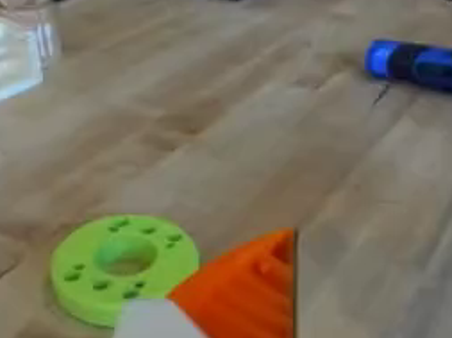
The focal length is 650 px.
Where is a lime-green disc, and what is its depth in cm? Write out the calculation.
Position in the image: (124, 258)
Edge pixels: (58, 298), (179, 229)
Size in the image = sqrt((179 - 58)^2 + (298 - 229)^2) = 139 px
Actual size: about 8.8 cm
Depth = focal length * actual size / size in the image = 650 * 8.8 / 139 = 41.2 cm
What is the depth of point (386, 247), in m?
0.464
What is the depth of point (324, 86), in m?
0.665
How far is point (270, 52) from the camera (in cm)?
72.5
